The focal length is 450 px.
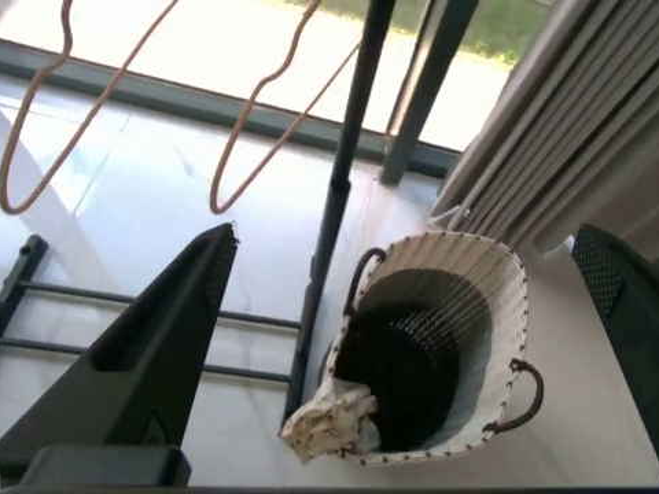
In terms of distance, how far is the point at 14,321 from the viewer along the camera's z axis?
44.92 inches

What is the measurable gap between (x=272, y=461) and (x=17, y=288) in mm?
752

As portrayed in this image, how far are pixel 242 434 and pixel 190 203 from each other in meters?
0.669

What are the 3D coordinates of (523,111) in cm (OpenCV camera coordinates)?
(47.0, -32.6, 103.0)

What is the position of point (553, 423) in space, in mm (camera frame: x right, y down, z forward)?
(640, 502, 1202)

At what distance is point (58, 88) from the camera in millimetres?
1479

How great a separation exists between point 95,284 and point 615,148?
1358mm

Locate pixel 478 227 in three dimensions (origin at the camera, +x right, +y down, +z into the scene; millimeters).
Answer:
(478, -63, 1376)

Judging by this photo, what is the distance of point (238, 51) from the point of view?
134.7cm

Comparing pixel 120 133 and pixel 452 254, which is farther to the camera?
pixel 120 133

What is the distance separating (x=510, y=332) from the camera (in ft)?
2.853

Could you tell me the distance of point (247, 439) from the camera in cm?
108.2

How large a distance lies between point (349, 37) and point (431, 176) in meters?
0.539

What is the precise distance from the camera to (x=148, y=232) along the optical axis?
1295 mm

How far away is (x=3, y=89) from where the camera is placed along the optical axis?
1.446m

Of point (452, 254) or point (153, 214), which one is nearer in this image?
point (452, 254)

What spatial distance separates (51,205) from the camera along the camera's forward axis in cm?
129.5

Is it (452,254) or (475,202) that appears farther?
(475,202)

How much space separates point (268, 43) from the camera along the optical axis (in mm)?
1300

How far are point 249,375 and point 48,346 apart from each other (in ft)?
1.555

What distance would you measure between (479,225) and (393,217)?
0.276 meters
